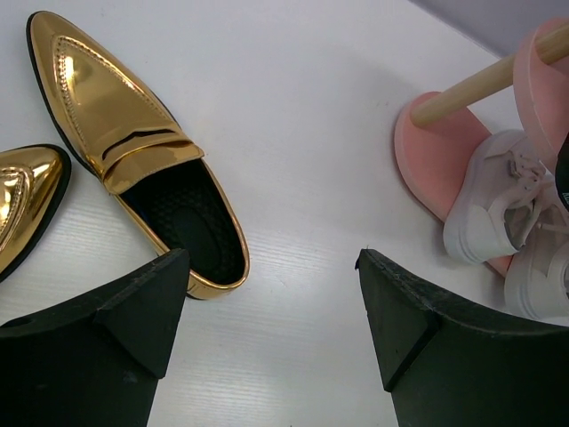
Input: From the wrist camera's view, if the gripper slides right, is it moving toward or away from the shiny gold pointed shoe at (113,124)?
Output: away from
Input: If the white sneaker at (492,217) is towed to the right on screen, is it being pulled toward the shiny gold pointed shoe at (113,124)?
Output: no
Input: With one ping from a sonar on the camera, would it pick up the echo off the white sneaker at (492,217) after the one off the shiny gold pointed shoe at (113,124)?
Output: yes
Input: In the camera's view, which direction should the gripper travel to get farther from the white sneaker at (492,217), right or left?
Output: left
